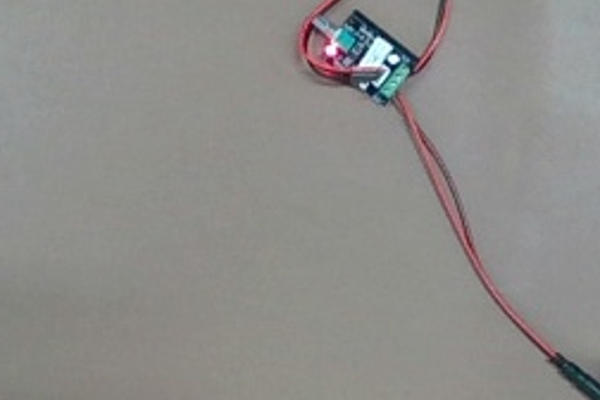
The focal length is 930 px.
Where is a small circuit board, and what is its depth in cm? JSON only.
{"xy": [363, 48], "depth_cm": 54.5}
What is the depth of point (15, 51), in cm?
56.0
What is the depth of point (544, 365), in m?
0.585
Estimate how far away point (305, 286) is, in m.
0.580
